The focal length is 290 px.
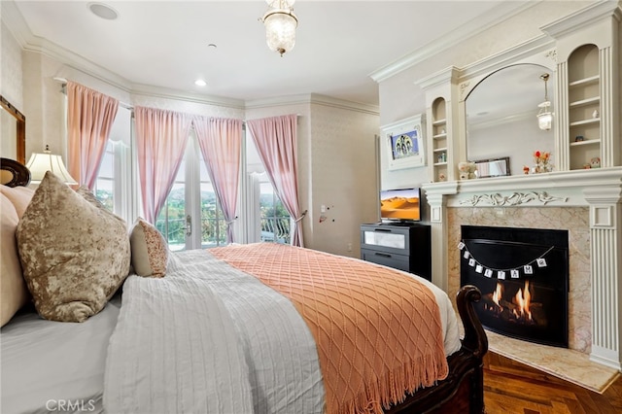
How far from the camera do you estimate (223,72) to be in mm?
3648

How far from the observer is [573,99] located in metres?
2.24

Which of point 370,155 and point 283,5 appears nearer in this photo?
point 283,5

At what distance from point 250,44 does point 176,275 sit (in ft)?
8.57

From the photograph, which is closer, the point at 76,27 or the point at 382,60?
the point at 76,27

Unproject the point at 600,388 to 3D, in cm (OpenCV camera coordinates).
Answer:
(181, 113, 180)

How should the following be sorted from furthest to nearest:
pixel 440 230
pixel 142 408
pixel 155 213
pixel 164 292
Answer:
1. pixel 155 213
2. pixel 440 230
3. pixel 164 292
4. pixel 142 408

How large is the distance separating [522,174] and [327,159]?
103 inches

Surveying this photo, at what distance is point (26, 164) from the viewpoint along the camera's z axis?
2.65m

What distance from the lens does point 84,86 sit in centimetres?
327

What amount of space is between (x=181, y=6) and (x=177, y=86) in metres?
1.71

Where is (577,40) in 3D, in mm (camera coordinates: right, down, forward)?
(1990, -1243, 2152)

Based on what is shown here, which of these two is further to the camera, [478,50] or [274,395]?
[478,50]

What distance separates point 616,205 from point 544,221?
1.50 ft

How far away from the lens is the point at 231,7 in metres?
2.48

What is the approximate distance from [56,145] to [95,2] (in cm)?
157

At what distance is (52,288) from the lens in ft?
2.99

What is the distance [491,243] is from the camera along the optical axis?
8.89 ft

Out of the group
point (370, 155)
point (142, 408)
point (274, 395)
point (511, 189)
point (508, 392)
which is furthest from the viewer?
point (370, 155)

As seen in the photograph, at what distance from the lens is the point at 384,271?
1.59m

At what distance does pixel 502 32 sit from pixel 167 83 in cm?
392

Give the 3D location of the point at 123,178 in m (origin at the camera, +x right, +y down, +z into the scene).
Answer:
(-2.50, -0.38, 3.85)

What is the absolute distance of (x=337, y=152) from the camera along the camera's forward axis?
15.2 feet
